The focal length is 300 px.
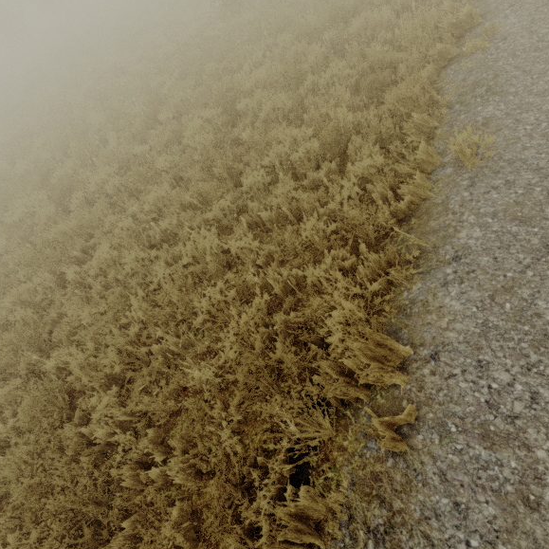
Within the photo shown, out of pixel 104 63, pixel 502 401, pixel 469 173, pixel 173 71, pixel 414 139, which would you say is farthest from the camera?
pixel 104 63

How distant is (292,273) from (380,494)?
2.34m

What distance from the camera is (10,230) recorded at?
7261 mm

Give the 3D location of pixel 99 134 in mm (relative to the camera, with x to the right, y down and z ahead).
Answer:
(-5335, -4231, 9181)

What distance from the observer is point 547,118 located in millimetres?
3512

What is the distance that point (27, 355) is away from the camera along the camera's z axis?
14.7ft

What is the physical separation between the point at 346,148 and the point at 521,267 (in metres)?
3.45

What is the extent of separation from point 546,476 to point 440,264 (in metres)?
1.75

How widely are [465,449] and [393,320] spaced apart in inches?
47.6

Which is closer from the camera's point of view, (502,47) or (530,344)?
(530,344)

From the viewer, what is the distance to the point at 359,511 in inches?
87.8

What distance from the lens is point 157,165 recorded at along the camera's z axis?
6.47 meters

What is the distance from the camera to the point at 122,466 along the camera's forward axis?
9.93 feet

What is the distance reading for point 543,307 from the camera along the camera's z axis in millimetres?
2445

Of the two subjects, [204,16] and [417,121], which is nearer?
[417,121]

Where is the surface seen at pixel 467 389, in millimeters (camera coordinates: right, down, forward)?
(1449, 869, 2301)

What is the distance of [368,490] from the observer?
2.27 meters

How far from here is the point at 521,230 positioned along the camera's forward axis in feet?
9.40

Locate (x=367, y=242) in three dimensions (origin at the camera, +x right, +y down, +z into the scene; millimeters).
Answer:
(1173, -398, 3913)

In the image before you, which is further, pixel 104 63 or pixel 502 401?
pixel 104 63

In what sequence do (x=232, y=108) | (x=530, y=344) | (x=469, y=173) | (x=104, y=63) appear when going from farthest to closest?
(x=104, y=63) → (x=232, y=108) → (x=469, y=173) → (x=530, y=344)
